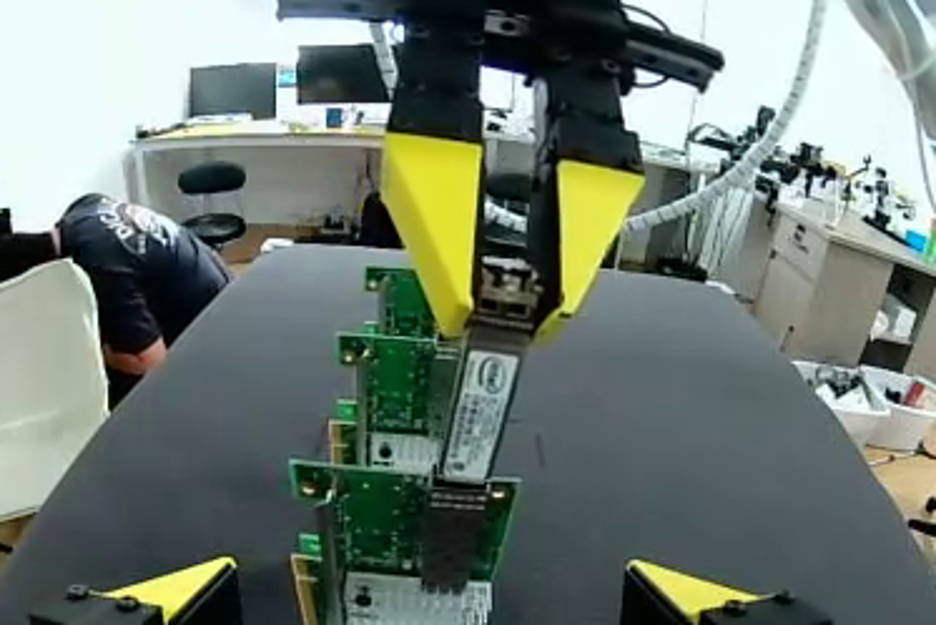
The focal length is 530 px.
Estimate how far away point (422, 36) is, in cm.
13.0
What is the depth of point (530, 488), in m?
0.354
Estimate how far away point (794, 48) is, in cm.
204.7
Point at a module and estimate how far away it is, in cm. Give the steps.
Pixel: (395, 566)
Opposite edges: (324, 459), (512, 502)
Size in the image = √((512 − 324)² + (502 − 459)²) = 193 px
Physical size ≈ 5.6 cm
Distance from the camera = focal length × physical size / size in the image = 530 × 5.6 / 193 = 15.4 cm
